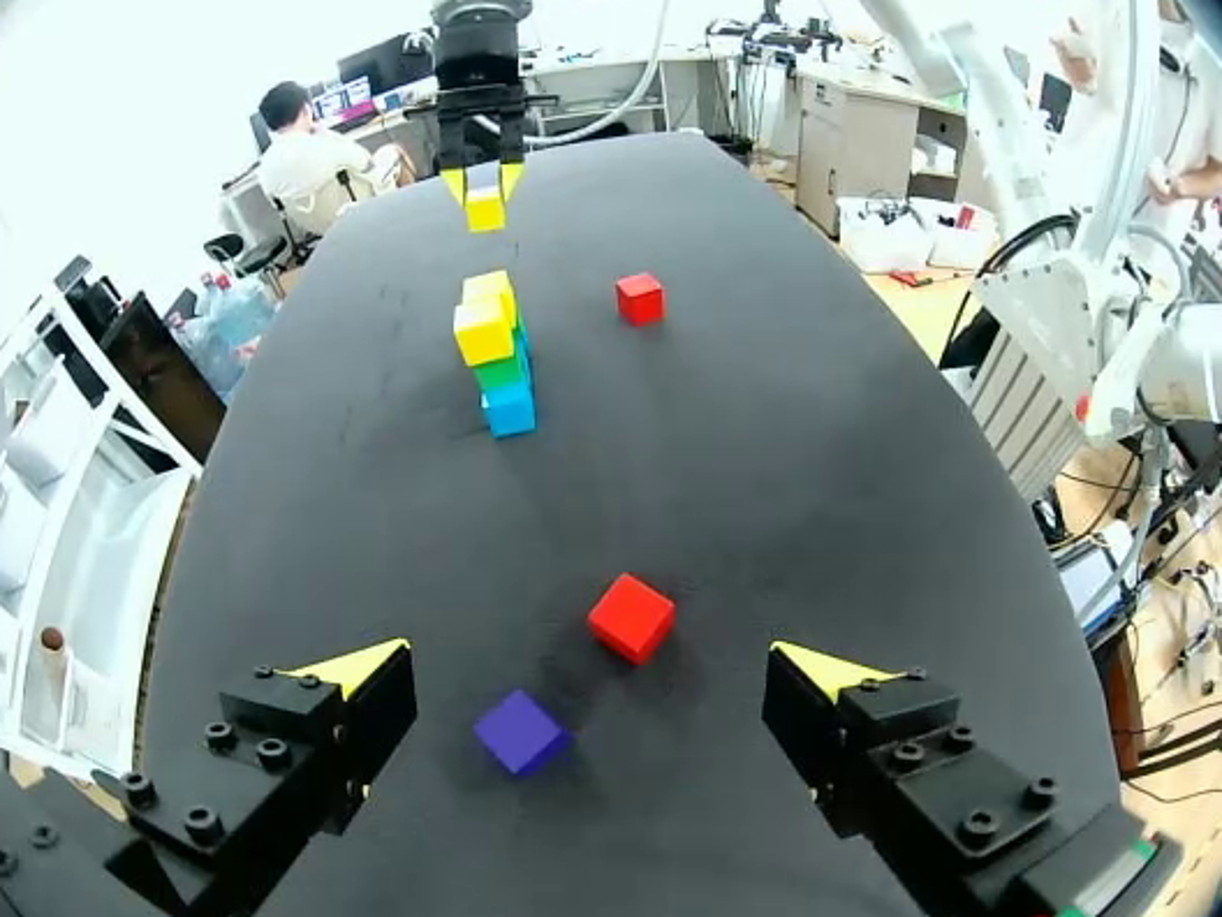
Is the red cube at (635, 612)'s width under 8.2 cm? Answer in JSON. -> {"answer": true}
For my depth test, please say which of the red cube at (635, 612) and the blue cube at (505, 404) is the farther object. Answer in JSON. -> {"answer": "blue cube"}
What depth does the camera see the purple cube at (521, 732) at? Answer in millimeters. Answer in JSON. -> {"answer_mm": 196}
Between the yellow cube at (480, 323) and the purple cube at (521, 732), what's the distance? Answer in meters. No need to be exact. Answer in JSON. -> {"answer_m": 0.23}
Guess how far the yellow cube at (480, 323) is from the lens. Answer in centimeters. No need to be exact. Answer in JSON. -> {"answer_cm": 28}
